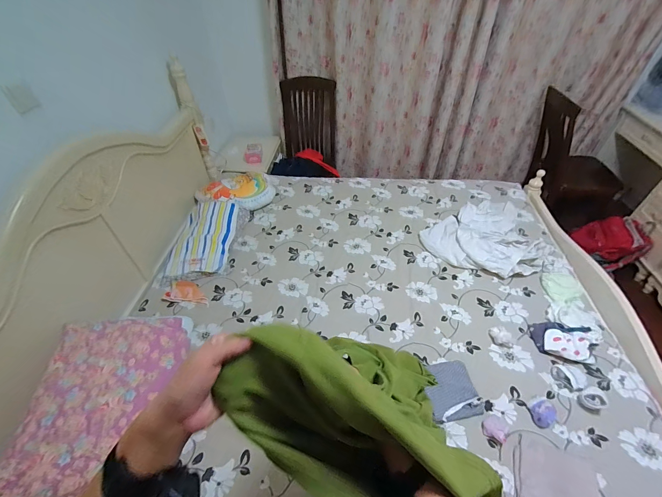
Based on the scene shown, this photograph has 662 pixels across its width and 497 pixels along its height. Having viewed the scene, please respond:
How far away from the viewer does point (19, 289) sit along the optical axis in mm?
833

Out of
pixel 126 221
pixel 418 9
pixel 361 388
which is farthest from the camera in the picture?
pixel 418 9

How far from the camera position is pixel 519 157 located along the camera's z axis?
89.99 inches

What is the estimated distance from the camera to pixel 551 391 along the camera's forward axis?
103.5cm

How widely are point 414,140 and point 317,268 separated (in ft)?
4.29

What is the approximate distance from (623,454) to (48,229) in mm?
1845

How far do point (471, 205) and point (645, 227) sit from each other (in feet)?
3.91

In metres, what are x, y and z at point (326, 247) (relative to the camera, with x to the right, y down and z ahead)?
(-0.024, -0.004, 1.586)

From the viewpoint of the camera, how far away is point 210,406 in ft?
1.01

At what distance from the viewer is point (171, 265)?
54.98 inches

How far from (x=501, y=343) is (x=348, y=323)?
0.60 metres

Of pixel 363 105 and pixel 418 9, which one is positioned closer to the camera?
pixel 418 9

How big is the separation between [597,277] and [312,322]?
1.25m

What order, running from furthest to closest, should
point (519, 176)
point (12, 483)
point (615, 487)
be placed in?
point (519, 176), point (615, 487), point (12, 483)

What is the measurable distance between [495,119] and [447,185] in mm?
682

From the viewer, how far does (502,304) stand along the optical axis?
1.29 m

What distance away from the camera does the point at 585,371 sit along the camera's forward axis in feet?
3.51

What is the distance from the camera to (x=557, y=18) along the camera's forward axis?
165.6 centimetres

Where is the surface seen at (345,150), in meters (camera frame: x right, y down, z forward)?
(0.115, -0.760, 2.336)

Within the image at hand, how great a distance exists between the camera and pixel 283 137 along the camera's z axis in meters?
2.25

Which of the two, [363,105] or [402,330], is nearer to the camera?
[402,330]

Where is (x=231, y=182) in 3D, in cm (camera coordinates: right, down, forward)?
(-55.4, -36.8, 168.5)

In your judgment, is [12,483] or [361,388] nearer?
[361,388]
